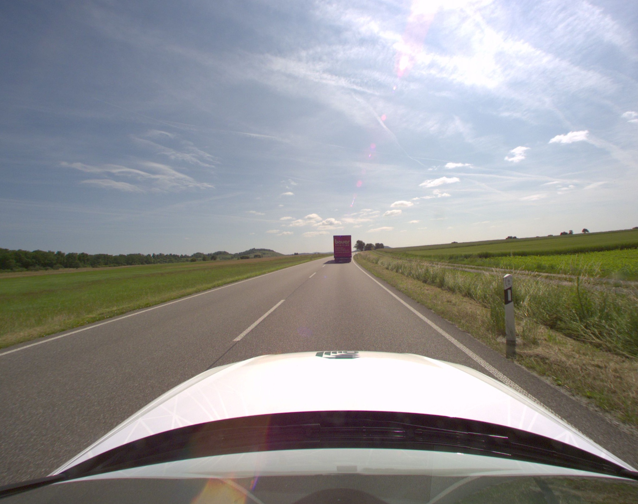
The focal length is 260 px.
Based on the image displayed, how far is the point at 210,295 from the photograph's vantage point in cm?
1029

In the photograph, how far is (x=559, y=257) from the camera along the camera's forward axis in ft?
72.4

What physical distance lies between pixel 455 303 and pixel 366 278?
7.78 m

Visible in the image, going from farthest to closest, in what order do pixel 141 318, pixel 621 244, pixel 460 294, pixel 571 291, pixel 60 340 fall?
pixel 621 244, pixel 460 294, pixel 141 318, pixel 60 340, pixel 571 291

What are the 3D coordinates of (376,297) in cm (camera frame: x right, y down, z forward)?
(198, 152, 882)

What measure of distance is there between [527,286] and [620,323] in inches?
125

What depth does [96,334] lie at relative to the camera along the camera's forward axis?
219 inches

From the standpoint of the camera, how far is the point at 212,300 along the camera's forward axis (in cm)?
906

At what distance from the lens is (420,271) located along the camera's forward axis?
14.1 metres

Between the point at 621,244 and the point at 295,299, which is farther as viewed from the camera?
the point at 621,244

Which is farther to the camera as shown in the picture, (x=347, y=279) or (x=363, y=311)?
(x=347, y=279)

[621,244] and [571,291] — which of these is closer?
[571,291]

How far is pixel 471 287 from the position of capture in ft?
27.9

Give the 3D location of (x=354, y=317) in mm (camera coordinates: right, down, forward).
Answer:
(839, 1502, 6048)

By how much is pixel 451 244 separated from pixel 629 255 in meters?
55.7

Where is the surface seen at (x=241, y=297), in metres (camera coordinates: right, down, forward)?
(-2.70, 1.59, 9.40)

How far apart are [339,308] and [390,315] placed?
143 centimetres

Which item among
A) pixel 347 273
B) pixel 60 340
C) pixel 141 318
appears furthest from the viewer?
pixel 347 273

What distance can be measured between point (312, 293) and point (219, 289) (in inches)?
197

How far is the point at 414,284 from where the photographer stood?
11456 mm

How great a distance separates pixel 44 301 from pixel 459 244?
7362cm

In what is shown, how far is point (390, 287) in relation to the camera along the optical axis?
10887 mm

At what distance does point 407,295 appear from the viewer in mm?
8908
